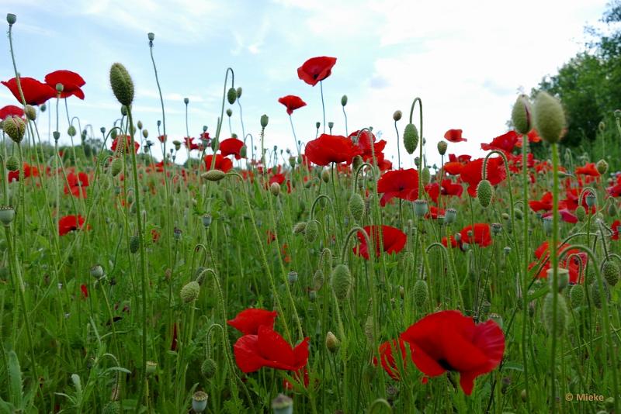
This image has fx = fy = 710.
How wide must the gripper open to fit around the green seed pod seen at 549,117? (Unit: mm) 15
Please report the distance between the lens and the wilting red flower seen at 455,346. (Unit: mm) 395
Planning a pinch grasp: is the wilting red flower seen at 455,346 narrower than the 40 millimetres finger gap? nope
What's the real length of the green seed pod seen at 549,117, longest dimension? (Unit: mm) 26
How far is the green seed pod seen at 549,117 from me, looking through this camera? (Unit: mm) 353
